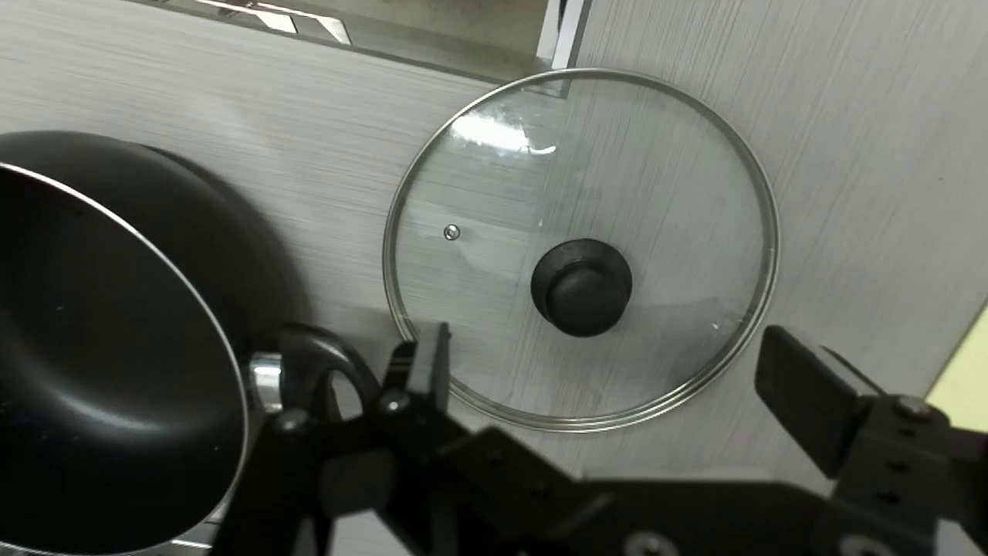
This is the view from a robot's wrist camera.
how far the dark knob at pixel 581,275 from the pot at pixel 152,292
0.293 m
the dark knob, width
0.060 m
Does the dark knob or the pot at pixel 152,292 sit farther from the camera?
the pot
